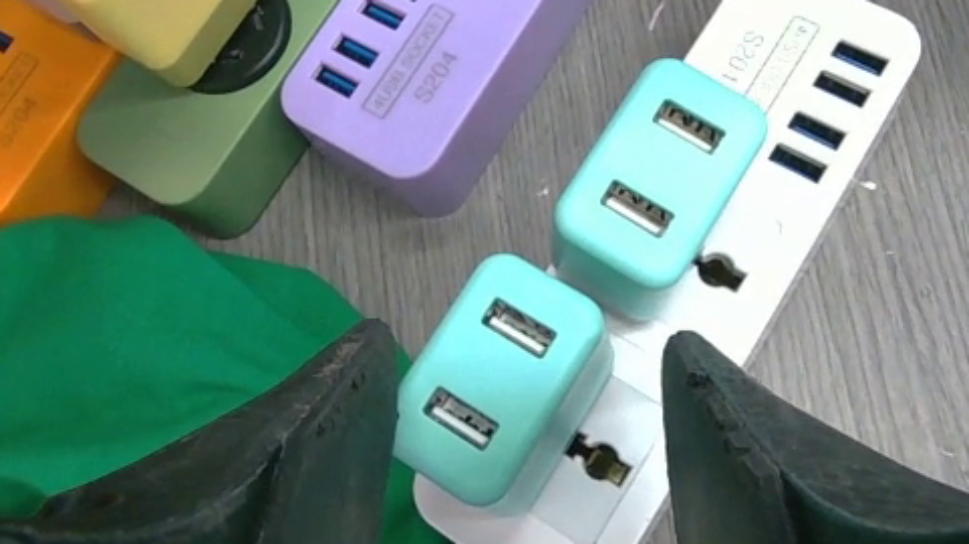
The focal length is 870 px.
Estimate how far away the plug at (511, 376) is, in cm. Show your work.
Physical size ≈ 4.1 cm
Edges: (440, 487), (569, 288)
Size in the image = sqrt((569 - 440)^2 + (487 - 288)^2) = 237 px
Distance from the camera = focal length * physical size / size in the image = 870 * 4.1 / 237 = 15.1 cm
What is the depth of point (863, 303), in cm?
22.1
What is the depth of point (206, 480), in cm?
8.1
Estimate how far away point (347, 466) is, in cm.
10.9
